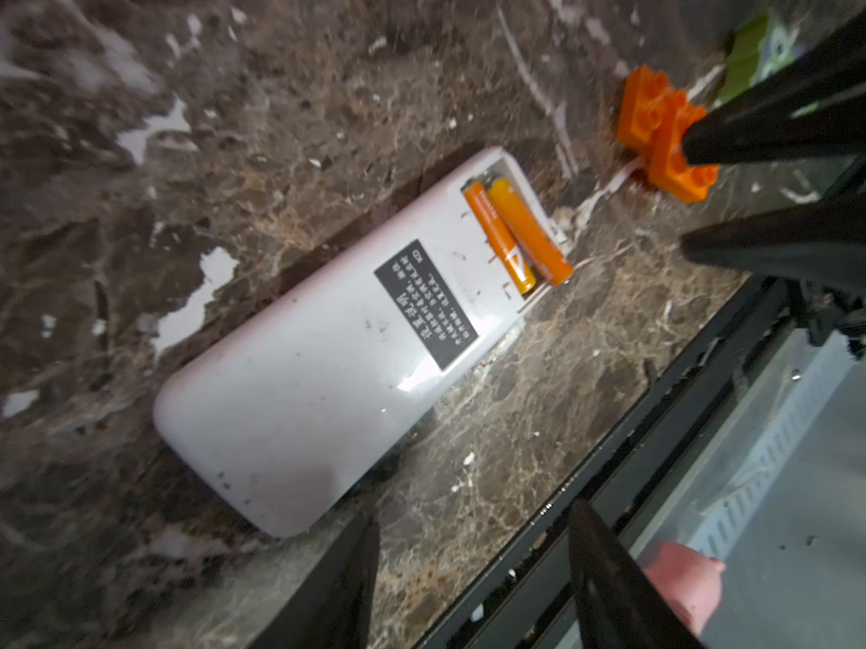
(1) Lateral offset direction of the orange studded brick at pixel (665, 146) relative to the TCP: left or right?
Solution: Right.
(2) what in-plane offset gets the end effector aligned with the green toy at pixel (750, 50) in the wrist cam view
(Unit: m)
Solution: 0.16 m to the right, then 0.12 m up.
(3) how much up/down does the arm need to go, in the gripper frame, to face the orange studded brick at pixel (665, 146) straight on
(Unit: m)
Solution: 0.08 m up.
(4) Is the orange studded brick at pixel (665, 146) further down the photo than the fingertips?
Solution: No.
